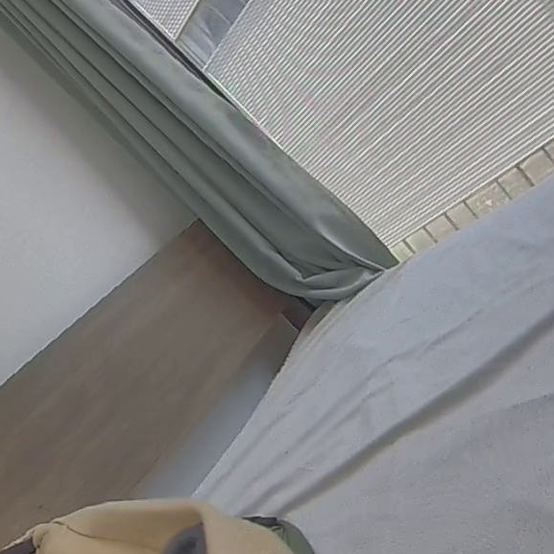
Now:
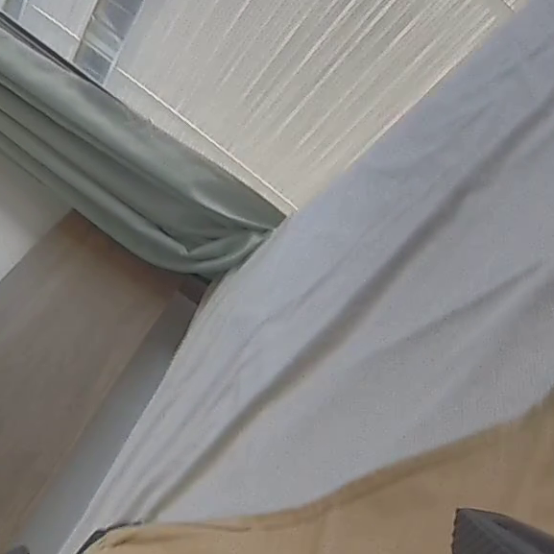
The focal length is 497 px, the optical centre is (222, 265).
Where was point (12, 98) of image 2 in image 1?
[159, 110]
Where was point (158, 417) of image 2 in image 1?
[269, 426]
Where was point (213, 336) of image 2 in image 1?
[326, 361]
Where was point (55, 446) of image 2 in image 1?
[162, 438]
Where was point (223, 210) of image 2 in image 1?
[342, 246]
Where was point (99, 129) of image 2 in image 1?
[239, 152]
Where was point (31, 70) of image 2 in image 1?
[182, 88]
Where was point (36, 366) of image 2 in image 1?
[153, 362]
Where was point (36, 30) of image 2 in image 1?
[186, 48]
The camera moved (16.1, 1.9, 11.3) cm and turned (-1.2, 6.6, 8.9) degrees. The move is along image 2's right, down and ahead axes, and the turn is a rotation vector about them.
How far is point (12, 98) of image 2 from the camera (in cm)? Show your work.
Same point in image 1: (159, 110)
Lens distortion: too large to triangulate
Depth by eye ≈ 127.7 cm
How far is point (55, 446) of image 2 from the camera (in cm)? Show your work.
Same point in image 1: (162, 438)
Lens distortion: too large to triangulate
Depth by eye ≈ 106.0 cm
